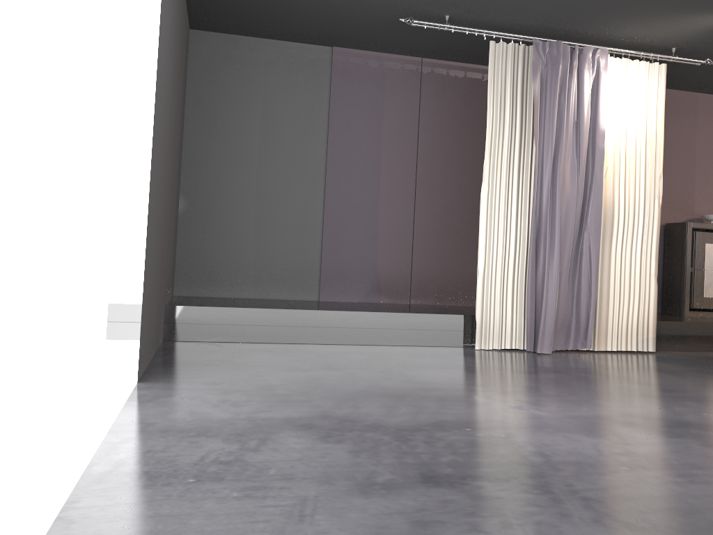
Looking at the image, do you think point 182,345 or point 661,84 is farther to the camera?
point 661,84

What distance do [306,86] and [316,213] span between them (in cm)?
134

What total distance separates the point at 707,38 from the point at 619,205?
174cm

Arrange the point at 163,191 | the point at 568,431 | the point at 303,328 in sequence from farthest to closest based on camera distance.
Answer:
the point at 303,328 > the point at 163,191 > the point at 568,431

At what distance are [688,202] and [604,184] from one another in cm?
230

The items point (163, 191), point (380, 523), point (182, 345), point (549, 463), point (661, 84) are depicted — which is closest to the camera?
point (380, 523)

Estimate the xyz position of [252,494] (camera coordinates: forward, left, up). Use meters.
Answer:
(2.03, 0.34, -0.85)

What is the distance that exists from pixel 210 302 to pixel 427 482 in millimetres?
3768

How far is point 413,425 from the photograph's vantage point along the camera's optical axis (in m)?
2.96

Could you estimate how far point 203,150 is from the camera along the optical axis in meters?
6.26

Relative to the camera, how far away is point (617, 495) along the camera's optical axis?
2188mm

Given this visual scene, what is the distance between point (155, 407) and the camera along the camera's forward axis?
304 cm

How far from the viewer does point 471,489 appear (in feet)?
7.14

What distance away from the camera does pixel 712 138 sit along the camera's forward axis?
7.57 meters

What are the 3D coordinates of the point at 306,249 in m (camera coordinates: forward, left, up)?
(6.47, 0.52, -0.13)

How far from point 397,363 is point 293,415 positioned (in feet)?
5.69

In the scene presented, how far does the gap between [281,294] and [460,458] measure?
4.10 m

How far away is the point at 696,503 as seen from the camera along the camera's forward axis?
2.16m

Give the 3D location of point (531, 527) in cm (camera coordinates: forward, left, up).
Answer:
(188, -53, -89)

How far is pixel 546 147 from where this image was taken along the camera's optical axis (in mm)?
5638

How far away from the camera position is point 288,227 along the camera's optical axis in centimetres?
644

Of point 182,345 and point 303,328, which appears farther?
point 303,328

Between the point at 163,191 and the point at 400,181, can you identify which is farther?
the point at 400,181
